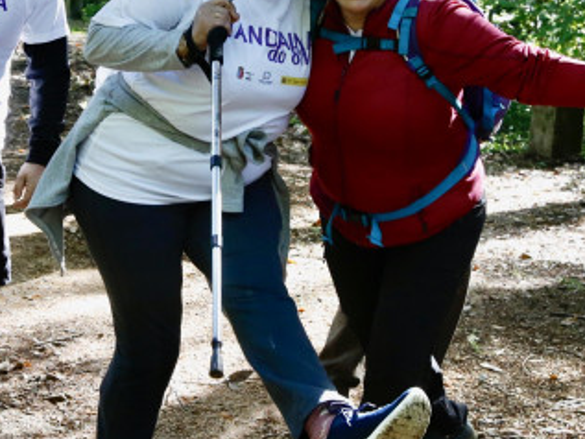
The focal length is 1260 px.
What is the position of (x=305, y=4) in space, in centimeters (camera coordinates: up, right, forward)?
(64, 4, 372)

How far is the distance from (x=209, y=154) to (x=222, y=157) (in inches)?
2.5

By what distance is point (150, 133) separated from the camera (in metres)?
3.61

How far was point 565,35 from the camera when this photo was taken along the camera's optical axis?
37.0 ft

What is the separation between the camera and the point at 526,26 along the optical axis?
37.2ft

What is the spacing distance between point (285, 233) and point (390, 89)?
0.53m

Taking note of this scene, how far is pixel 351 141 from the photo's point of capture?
12.2 ft

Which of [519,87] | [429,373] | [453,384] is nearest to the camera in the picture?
[519,87]

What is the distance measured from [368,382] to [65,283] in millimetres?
3262

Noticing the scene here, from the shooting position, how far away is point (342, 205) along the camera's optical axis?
12.9ft

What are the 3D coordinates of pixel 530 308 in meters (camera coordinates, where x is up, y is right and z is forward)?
(-0.45, 1.21, 6.60)

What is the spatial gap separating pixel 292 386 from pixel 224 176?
0.61 m

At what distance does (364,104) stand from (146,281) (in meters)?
0.80

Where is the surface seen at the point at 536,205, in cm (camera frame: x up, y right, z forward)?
(10, 170, 902)

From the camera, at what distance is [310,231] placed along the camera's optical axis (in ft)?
26.9

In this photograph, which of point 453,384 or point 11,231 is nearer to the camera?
point 453,384

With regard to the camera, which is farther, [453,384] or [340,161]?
[453,384]

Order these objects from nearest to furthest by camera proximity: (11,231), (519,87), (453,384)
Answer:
(519,87)
(453,384)
(11,231)

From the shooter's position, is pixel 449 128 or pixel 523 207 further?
pixel 523 207

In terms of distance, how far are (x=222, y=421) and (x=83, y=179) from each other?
1689 mm

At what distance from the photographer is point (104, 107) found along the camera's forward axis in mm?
3704

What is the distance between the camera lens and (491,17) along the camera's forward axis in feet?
37.2

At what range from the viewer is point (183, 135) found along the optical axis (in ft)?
11.8
